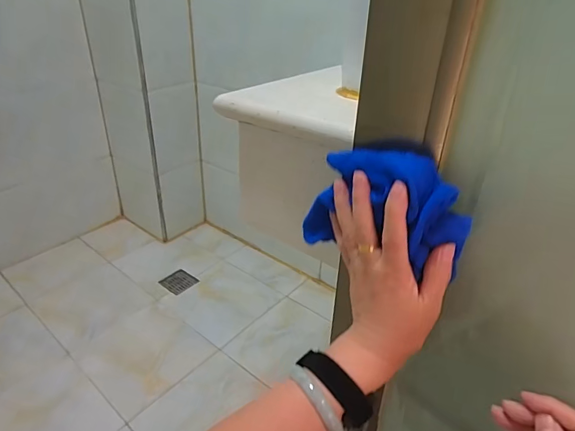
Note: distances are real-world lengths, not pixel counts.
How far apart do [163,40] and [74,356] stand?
1.035 m

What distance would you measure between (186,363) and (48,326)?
0.502 m

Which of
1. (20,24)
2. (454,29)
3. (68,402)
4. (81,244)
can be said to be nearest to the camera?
(454,29)

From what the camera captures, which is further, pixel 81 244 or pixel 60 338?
pixel 81 244

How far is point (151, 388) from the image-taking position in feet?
3.403

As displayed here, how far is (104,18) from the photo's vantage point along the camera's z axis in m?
1.468

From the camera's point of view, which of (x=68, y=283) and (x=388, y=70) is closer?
(x=388, y=70)

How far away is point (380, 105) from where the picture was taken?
1.128ft

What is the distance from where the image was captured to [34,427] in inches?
36.20

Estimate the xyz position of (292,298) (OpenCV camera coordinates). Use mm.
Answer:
(16, 292, 1411)

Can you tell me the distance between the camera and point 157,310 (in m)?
1.305

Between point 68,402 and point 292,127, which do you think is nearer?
point 292,127

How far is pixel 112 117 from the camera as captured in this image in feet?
5.428

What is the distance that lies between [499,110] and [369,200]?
0.358 ft

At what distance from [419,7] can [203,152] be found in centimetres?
140.7

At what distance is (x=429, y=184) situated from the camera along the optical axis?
1.028 feet

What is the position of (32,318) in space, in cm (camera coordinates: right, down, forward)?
(-83.3, 33.7, 123.7)

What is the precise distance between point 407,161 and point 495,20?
105mm

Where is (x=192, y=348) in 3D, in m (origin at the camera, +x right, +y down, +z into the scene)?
(-0.278, 0.389, 1.148)

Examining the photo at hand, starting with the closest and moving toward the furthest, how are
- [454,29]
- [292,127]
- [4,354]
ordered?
1. [454,29]
2. [292,127]
3. [4,354]

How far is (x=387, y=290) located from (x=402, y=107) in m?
0.149

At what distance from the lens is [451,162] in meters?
0.324

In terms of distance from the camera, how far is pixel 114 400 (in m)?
0.989
